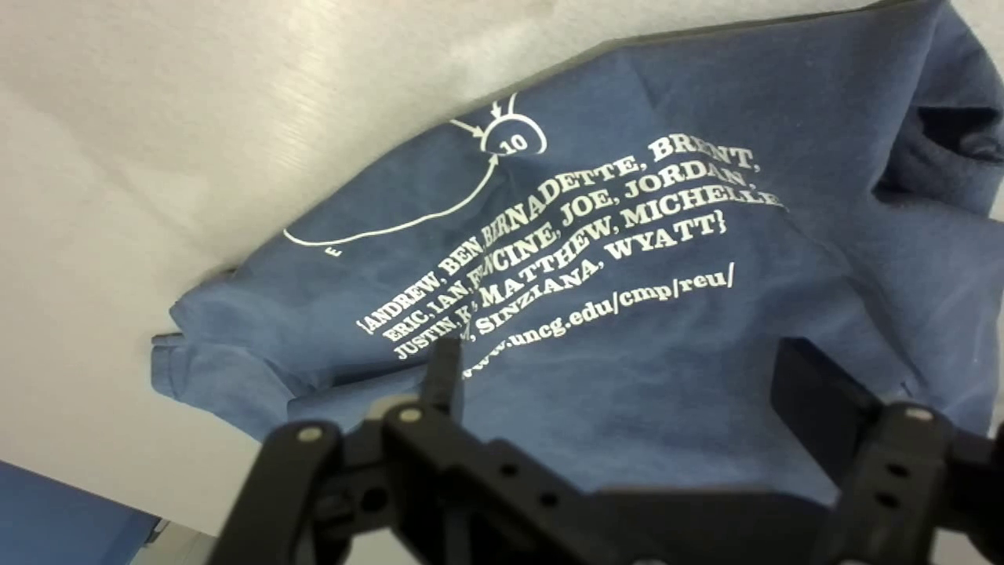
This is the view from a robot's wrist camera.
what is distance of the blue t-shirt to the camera 28.1 centimetres
